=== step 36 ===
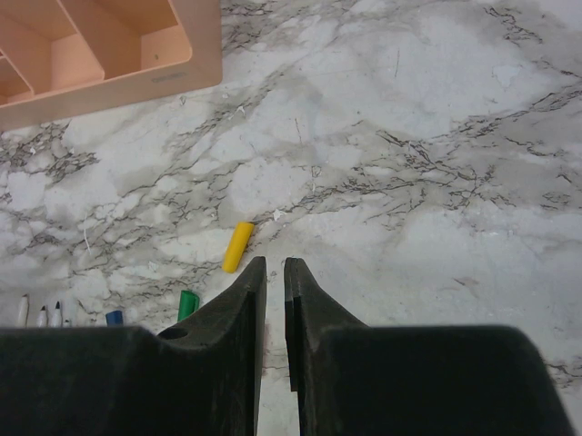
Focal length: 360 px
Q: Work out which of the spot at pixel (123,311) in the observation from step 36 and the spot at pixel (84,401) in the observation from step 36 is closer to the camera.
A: the spot at pixel (84,401) in the observation from step 36
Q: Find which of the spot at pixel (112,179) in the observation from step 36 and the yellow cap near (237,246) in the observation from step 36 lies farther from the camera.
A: the spot at pixel (112,179) in the observation from step 36
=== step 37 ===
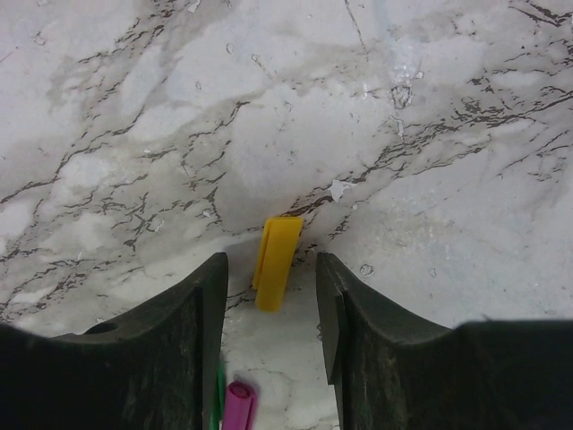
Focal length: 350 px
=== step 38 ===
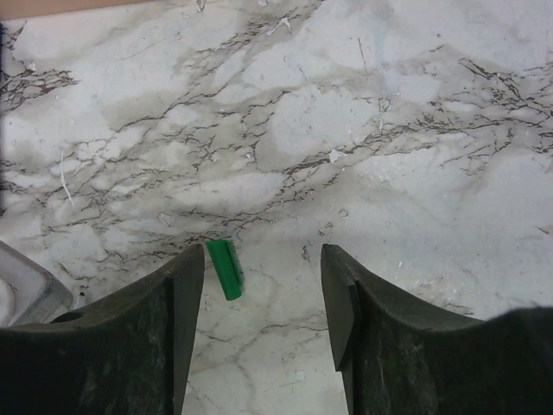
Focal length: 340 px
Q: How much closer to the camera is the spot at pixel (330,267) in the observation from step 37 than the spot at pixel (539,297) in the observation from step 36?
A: 9 cm
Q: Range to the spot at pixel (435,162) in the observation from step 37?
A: approx. 14 cm
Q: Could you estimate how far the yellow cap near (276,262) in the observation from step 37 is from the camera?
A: approx. 14 cm
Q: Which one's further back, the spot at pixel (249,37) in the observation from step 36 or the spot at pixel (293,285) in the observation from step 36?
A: the spot at pixel (249,37) in the observation from step 36
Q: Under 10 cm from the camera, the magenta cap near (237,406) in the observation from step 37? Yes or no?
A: no
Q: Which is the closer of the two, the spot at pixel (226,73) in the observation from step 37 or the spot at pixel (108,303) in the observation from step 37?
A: the spot at pixel (226,73) in the observation from step 37
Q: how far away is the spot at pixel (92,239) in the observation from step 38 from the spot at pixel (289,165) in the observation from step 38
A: approx. 15 cm
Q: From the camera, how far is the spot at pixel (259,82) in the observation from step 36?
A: approx. 28 cm
